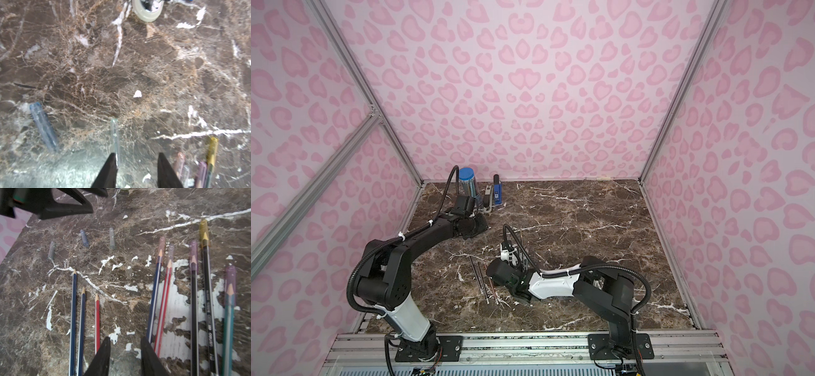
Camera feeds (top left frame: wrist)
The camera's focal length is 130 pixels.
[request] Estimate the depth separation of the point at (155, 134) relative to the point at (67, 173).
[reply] I'd say 1 in.
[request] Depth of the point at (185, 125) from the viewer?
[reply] Somewhere near 7 in.
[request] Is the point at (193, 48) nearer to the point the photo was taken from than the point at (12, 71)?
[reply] no
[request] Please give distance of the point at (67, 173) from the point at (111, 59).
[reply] I get 5 in.
